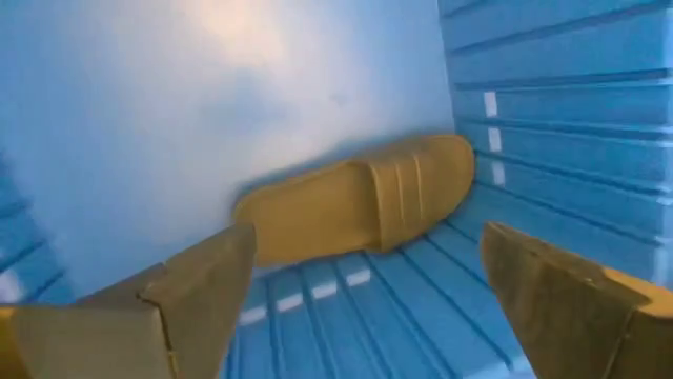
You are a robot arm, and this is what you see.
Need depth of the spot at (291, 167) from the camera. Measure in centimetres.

Estimated at 32.1 cm.

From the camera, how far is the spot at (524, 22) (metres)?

0.234 m.

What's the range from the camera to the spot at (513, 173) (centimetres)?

Approximately 29.1 cm.

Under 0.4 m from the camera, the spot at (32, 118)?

Yep

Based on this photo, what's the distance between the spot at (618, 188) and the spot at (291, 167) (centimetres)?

Best guess: 24.6 cm.

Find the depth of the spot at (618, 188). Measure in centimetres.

Somewhere near 20.7 cm.

